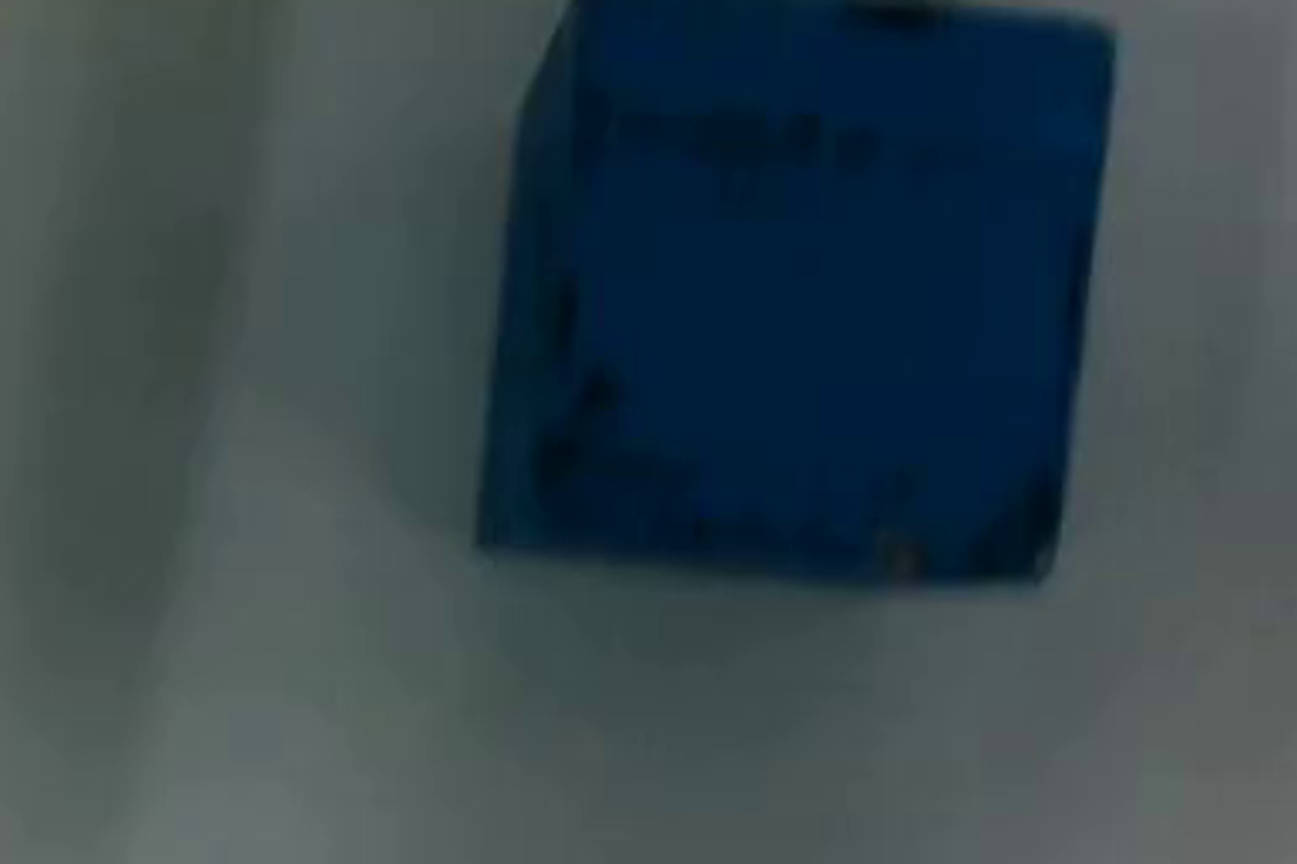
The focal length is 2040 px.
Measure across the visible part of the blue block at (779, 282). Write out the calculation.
Real size ≈ 5.9 cm
Opposite edges: (510, 253), (1085, 315)
Size in pixels = √((1085 − 510)² + (315 − 253)²) = 578 px
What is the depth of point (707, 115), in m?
0.187
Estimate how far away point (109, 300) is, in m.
0.236
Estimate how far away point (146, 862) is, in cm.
23.8
